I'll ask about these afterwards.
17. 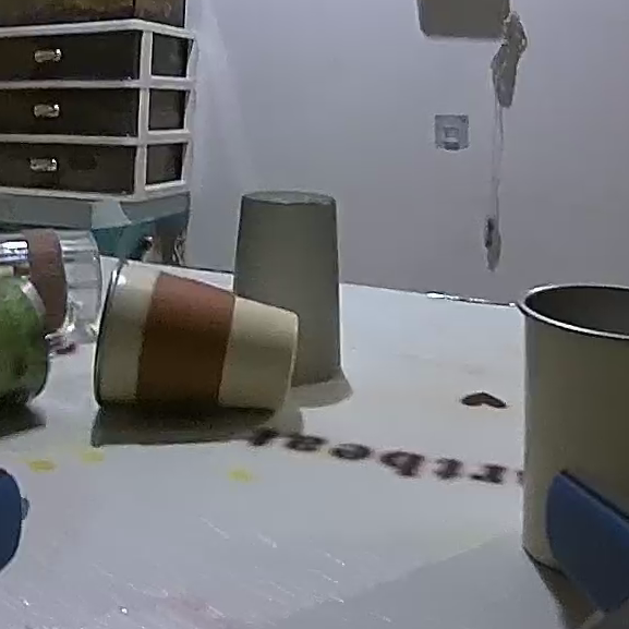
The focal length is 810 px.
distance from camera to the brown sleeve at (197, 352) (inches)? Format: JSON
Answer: {"answer_in": 16.8}
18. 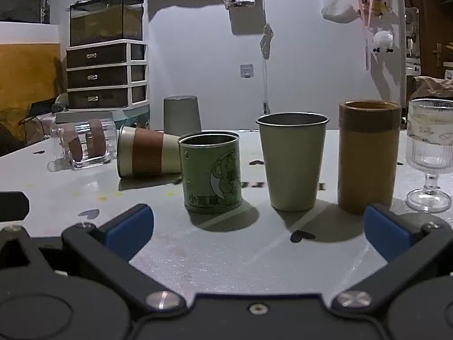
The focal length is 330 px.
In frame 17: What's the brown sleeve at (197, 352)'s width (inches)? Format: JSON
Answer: {"answer_in": 1.8}
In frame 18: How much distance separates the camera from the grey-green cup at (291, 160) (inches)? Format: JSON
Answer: {"answer_in": 13.7}
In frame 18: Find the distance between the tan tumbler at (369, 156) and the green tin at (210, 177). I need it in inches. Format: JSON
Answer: {"answer_in": 6.9}
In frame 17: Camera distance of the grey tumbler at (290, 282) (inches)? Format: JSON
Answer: {"answer_in": 19.9}
